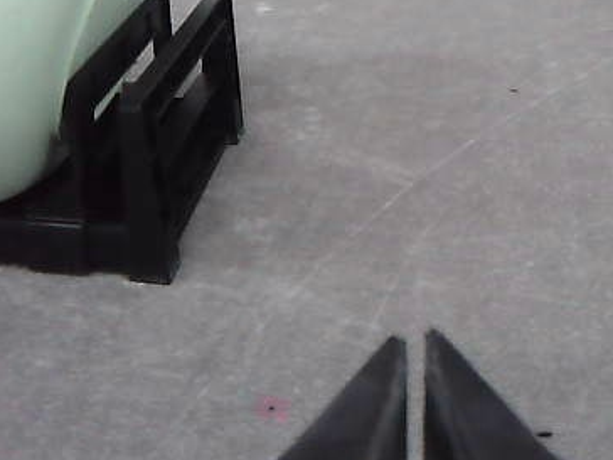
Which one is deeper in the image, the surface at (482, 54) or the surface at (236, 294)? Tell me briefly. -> The surface at (482, 54) is further.
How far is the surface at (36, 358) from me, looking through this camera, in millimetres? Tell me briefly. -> Around 282 millimeters.
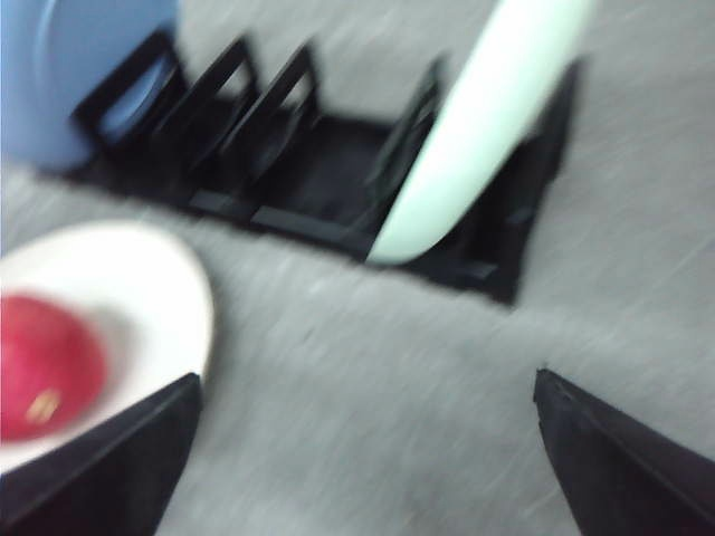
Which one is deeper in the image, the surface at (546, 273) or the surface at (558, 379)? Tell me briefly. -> The surface at (546, 273) is further.
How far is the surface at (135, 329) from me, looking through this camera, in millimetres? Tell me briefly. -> Around 320 millimeters.
